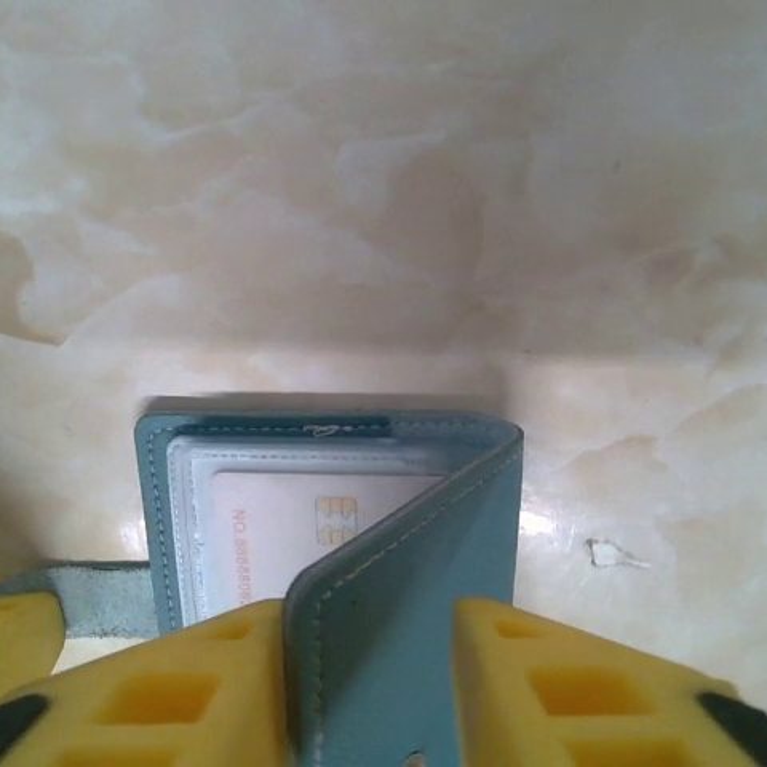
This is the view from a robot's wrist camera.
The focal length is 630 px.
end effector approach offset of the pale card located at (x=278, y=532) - 0.045 m.
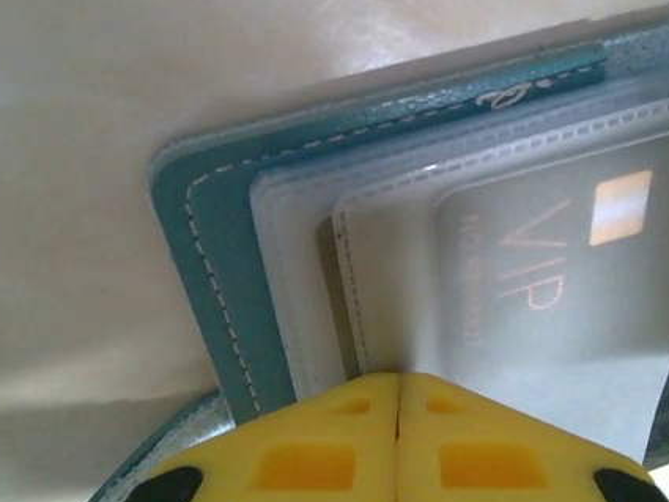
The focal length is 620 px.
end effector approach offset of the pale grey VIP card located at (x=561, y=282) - 0.007 m.
